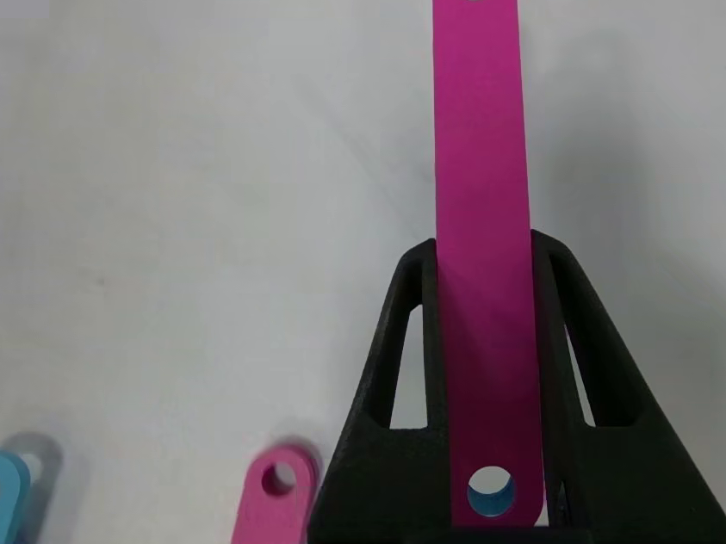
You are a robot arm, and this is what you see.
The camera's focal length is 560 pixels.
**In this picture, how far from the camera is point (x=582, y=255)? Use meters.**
~0.158 m.

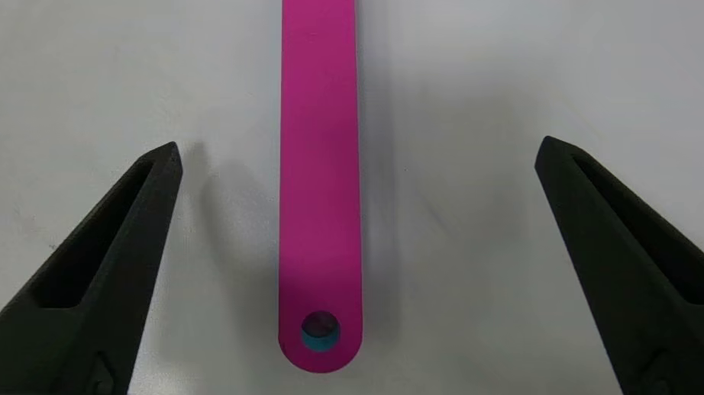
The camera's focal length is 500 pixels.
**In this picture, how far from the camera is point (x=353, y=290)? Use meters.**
~0.119 m.

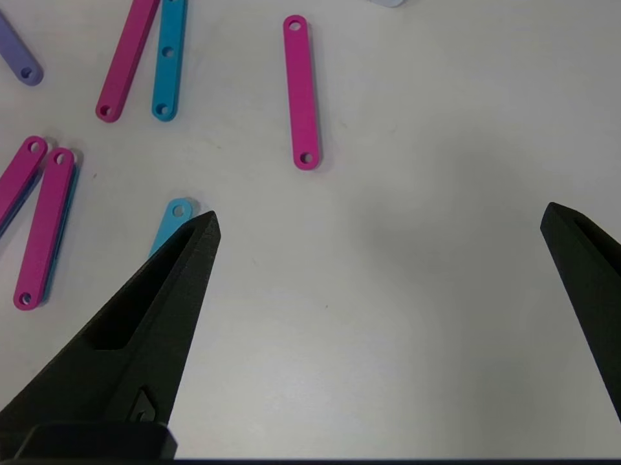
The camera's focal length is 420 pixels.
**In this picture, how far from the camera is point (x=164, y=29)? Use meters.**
~0.366 m.

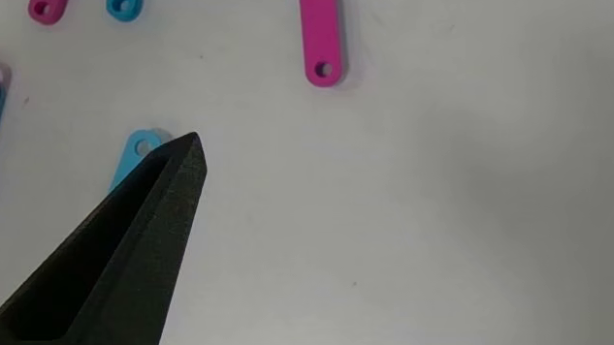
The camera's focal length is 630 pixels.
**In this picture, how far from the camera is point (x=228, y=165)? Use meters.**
~0.358 m.

